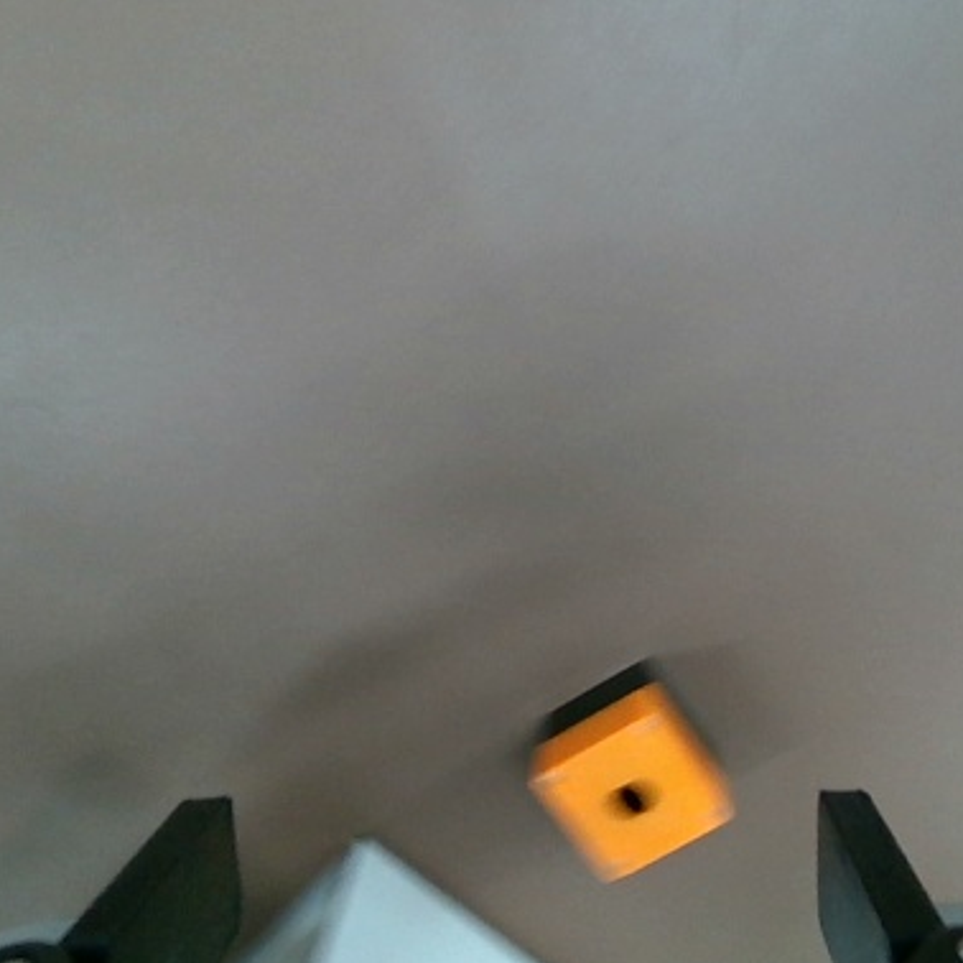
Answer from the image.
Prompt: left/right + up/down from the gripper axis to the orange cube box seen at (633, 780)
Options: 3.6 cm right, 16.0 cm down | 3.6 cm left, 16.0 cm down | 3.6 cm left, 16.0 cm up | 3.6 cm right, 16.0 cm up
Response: 3.6 cm right, 16.0 cm down

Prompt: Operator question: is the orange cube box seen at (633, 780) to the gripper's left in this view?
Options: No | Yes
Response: No

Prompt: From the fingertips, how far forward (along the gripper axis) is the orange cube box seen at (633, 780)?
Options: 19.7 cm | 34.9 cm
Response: 34.9 cm

